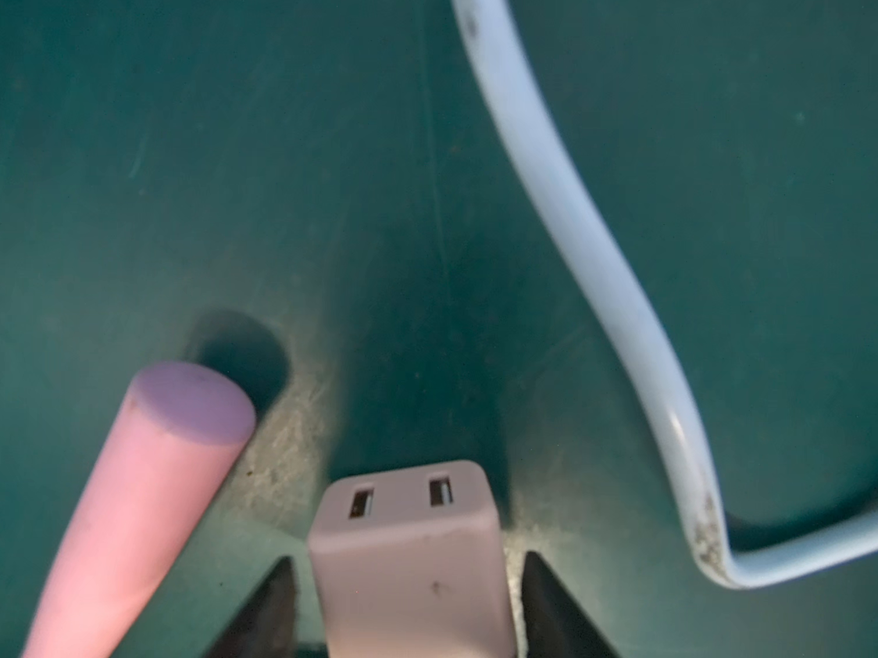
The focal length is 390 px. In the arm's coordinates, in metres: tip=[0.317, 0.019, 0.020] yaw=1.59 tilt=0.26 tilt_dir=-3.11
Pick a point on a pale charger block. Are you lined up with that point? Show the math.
Pale charger block: at (409, 571)
Where the gripper would land: (407, 563)
Gap right in the image ≈ 0.001 m
Gap up in the image ≈ 0.011 m, after correcting for the viewing angle (in raw pixels, the point is below the landing spot)
Image right, in the arm's axes = (cos(yaw), sin(yaw)) = (cos(1.59), sin(1.59)) = (-0.019, 1.000)
Image up, in the arm's axes = (-sin(yaw), cos(yaw)) = (-1.000, -0.019)
Move = gap right · image right + gap up · image up = 0.001 · (-0.019, 1.000) + 0.011 · (-1.000, -0.019) = (-0.011, 0.001) m
New position = tip + move = (0.317, 0.019) + (-0.011, 0.001) = (0.306, 0.020) m
Distance to move = √((-0.011)² + 0.001²) = 0.011 m
Lined up (within 0.02 m)? 0.011 < 0.02, so yes
